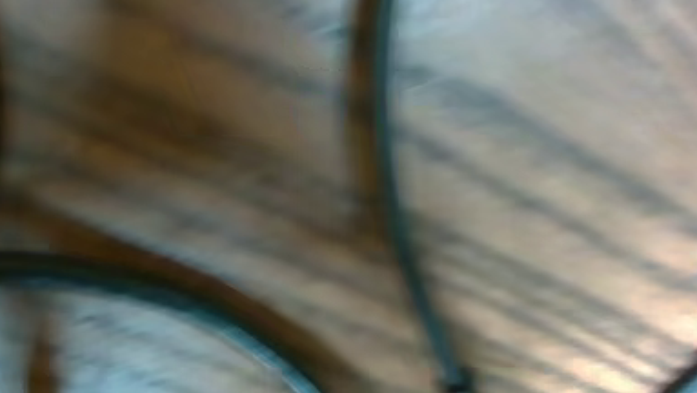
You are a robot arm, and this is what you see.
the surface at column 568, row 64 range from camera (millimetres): 93
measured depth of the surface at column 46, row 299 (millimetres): 84
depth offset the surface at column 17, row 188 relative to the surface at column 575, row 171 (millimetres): -22
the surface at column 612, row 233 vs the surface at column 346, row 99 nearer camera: surface at column 346, row 99
